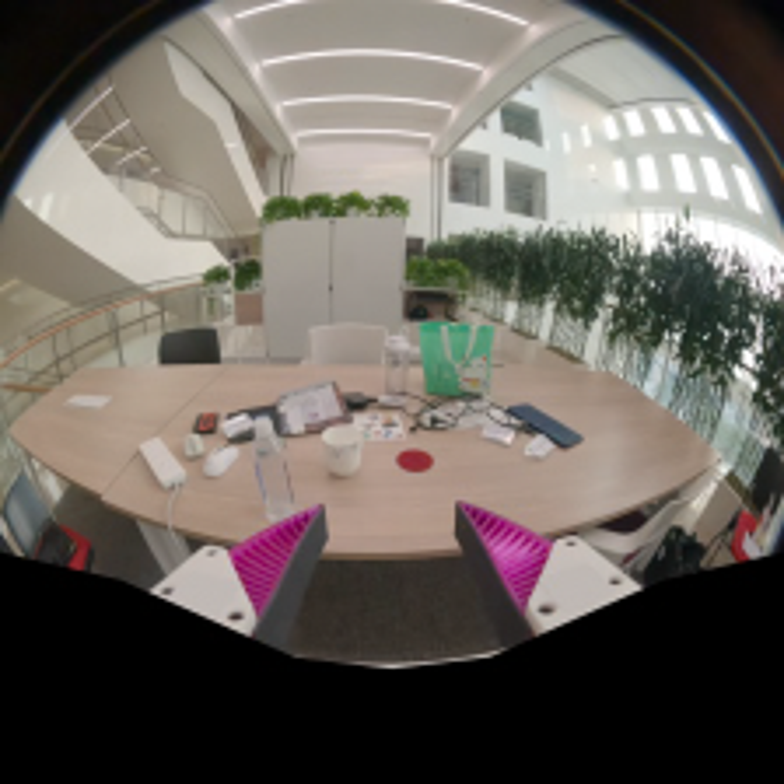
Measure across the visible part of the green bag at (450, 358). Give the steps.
True span ≈ 24.8 cm
Endpoints: (421, 358), (491, 358)
Span in pixels = 491 - 421 = 70 px
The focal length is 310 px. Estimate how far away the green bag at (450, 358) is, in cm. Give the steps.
Depth = focal length × true span / span in pixels = 310 × 24.8 / 70 = 109.8 cm
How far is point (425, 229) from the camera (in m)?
6.657
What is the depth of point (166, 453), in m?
0.615
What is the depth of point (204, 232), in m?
4.472
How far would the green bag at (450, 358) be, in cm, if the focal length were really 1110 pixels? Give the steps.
Depth = focal length × true span / span in pixels = 1110 × 24.8 / 70 = 393.3 cm
